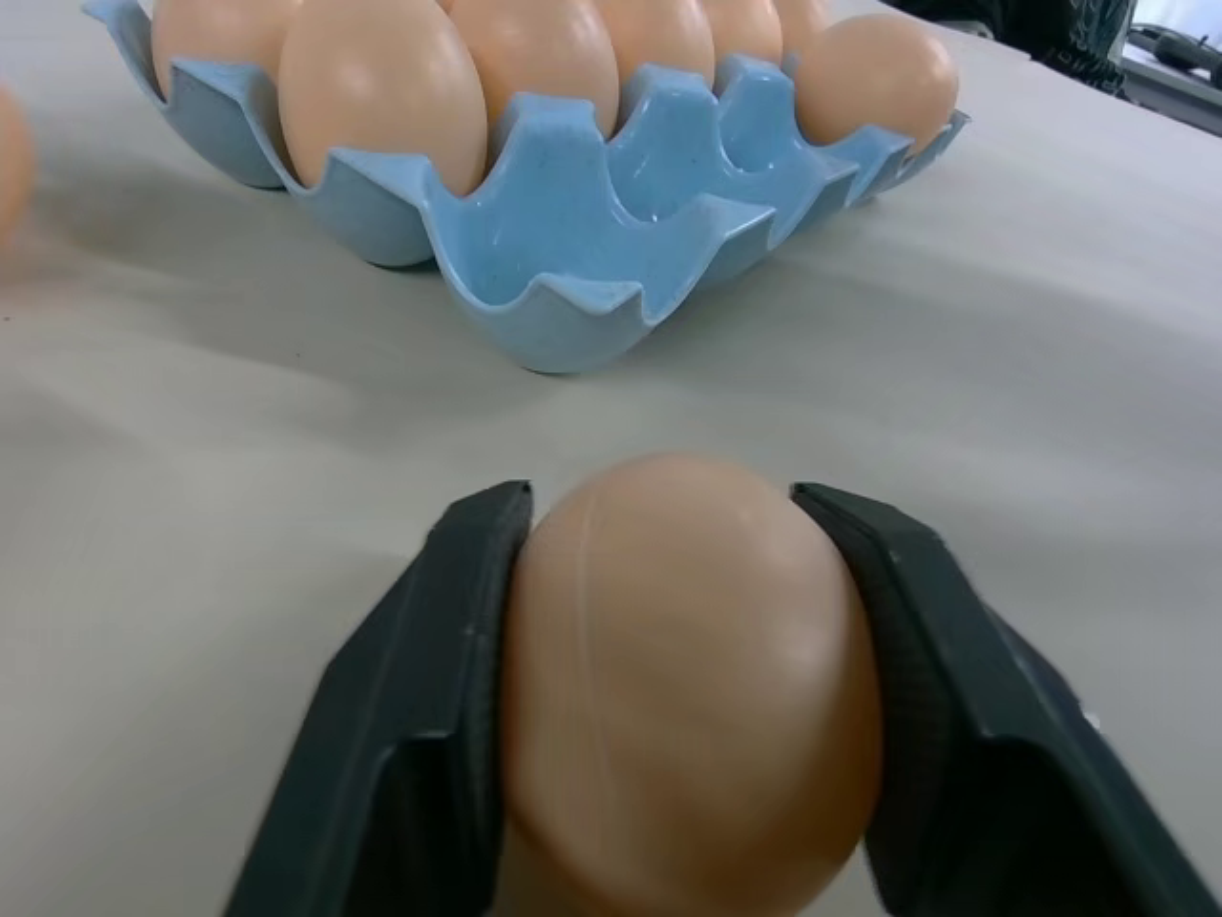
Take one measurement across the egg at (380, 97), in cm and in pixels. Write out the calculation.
Actual span ≈ 4.1 cm
Edge pixels: (279, 97), (482, 97)
Span in pixels = 482 - 279 = 203 px
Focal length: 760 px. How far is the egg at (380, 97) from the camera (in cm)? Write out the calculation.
Distance = focal length * actual span / span in pixels = 760 * 4.1 / 203 = 15.3 cm
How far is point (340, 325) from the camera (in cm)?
14.8
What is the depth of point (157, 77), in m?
0.164
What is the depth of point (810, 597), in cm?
7.4
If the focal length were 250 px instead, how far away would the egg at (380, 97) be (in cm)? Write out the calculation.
Distance = focal length * actual span / span in pixels = 250 * 4.1 / 203 = 5.0 cm
